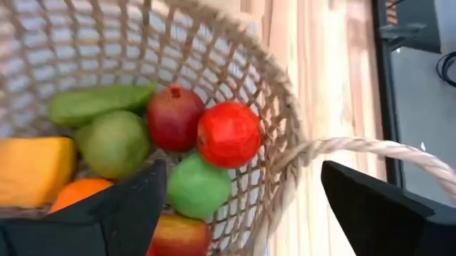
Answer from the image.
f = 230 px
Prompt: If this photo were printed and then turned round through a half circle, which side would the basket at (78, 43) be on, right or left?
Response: Right

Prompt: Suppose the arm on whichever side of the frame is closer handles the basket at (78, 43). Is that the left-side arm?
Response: Yes

